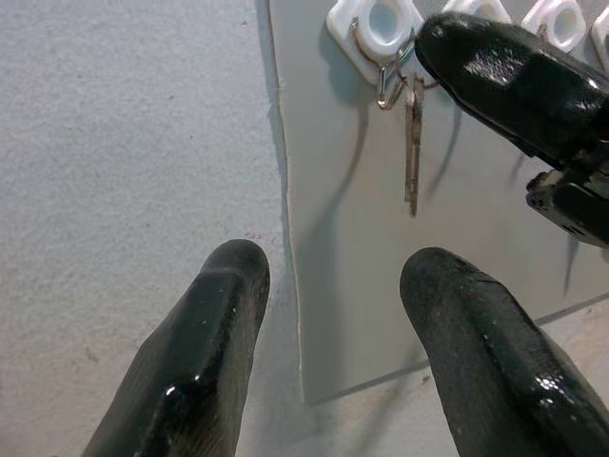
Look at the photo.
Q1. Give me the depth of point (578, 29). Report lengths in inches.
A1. Roughly 8.9 in.

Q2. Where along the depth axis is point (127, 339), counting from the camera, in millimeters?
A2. Estimated at 173 mm.

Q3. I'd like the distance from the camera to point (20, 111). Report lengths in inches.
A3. The camera is 5.4 in from point (20, 111).

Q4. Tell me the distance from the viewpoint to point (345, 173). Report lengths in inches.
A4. Roughly 7.5 in.

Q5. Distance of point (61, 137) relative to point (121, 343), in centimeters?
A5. That's roughly 9.0 cm.

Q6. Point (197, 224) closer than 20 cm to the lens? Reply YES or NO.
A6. YES

